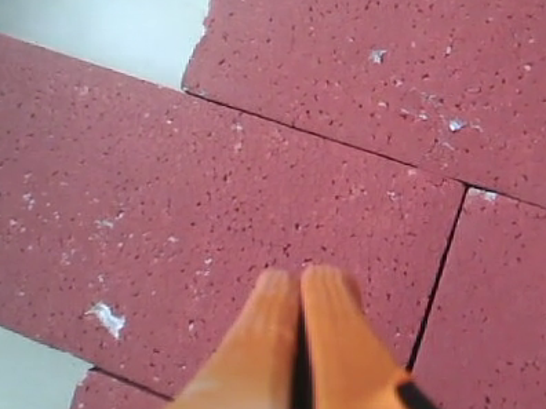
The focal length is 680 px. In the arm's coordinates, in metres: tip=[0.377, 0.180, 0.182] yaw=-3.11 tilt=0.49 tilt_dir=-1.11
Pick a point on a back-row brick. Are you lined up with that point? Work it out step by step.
Back-row brick: pixel (173, 196)
Where the gripper would land: (380, 253)
Error right in the image ≈ -0.087 m
Error up in the image ≈ 0.021 m
Image right, in the arm's axes = (cos(yaw), sin(yaw)) = (cos(-3.11), sin(-3.11)) = (-1.000, -0.032)
Image up, in the arm's axes = (-sin(yaw), cos(yaw)) = (0.032, -1.000)
Move = error right × image right + error up × image up = -0.087 × (-1.000, -0.032) + 0.021 × (0.032, -1.000) = (0.088, -0.018) m
Goal = tip + move = (0.377, 0.180) + (0.088, -0.018) = (0.465, 0.162) m
Distance to move = √(0.088² + (-0.018)²) = 0.090 m
Lined up (within 0.02 m)? 0.090 ≥ 0.02, so no
